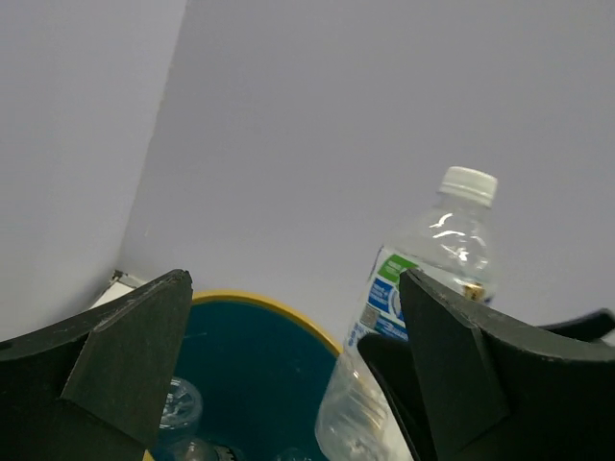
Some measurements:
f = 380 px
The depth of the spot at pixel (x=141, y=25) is 47.8 centimetres.
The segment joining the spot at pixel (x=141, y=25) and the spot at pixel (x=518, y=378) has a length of 56.7 centimetres.
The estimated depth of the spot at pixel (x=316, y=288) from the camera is 77.4 centimetres.
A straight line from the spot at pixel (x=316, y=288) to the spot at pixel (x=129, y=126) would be 44.9 centimetres long.
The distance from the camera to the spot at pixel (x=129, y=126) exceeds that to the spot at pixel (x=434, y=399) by 46.0 centimetres.
